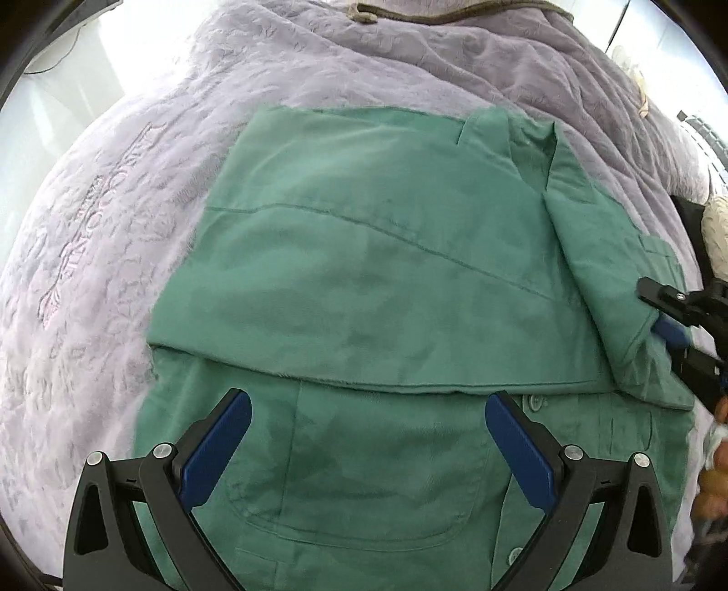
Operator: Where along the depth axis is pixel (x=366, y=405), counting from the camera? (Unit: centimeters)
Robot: 13.0cm or so.
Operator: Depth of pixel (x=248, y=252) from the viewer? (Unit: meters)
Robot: Depth: 0.146m.
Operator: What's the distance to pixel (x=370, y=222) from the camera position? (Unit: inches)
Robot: 6.3in, roughly.
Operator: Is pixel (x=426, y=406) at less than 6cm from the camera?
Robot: No
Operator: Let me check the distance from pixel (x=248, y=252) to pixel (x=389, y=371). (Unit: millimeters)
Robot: Just about 99mm.
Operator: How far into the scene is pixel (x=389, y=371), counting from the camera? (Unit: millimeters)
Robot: Looks like 137mm.
